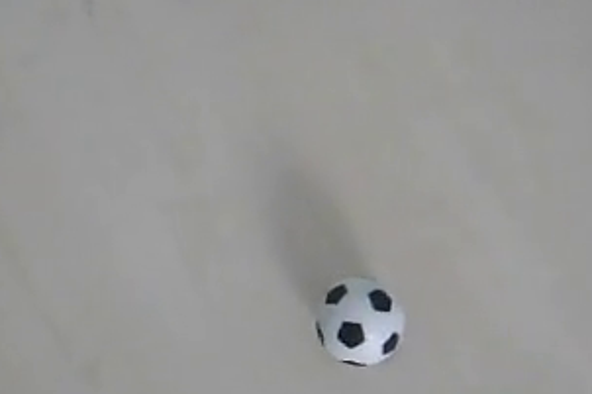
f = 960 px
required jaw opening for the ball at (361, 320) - 3.5cm
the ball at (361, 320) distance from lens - 37.1cm
